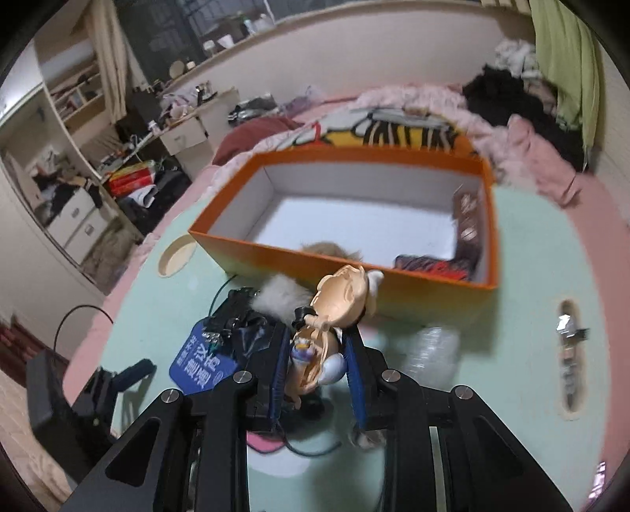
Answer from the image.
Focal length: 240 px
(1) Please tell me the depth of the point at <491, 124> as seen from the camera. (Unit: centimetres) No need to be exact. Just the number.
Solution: 53
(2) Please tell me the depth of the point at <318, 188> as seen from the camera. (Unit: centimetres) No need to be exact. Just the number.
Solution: 25
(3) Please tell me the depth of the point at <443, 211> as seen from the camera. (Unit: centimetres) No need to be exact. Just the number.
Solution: 20
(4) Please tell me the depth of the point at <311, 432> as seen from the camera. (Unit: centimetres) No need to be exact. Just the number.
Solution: 14
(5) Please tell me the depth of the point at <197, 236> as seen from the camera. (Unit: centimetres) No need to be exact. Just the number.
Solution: 19
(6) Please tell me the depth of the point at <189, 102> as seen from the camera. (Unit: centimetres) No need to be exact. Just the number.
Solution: 116
